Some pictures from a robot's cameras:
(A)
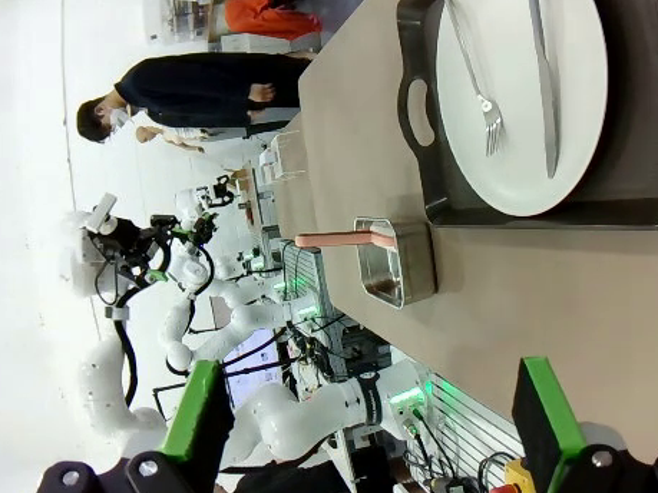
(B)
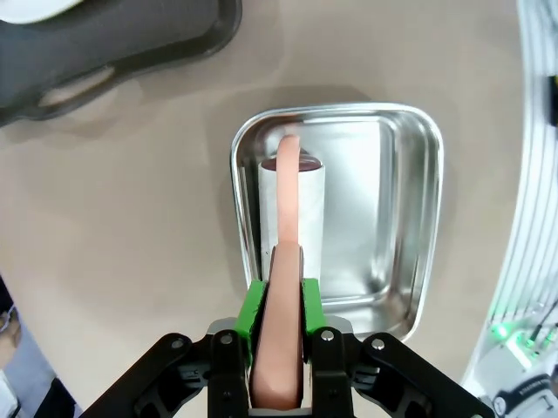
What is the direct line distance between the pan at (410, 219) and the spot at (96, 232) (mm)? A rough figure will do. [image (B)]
Approximately 271mm.
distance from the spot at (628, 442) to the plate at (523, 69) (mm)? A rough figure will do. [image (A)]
Approximately 346mm.
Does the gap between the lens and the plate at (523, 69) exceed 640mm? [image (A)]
No.
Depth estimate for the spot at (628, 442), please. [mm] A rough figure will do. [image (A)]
Approximately 377mm.
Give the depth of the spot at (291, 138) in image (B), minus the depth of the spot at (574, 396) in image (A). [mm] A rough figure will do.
-274mm.
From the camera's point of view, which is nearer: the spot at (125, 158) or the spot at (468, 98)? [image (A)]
The spot at (468, 98).
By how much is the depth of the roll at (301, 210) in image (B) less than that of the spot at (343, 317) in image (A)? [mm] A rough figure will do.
2165mm.
